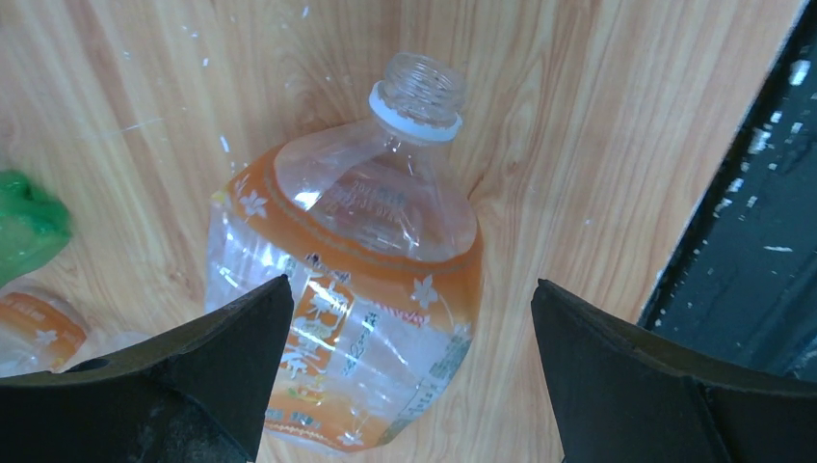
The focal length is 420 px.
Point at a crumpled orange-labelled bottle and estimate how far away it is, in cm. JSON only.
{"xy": [357, 280], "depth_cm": 14.5}
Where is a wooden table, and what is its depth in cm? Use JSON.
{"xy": [578, 116], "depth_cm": 15.5}
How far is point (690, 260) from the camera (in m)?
0.180
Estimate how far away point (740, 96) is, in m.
0.139
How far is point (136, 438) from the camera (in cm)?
6.4
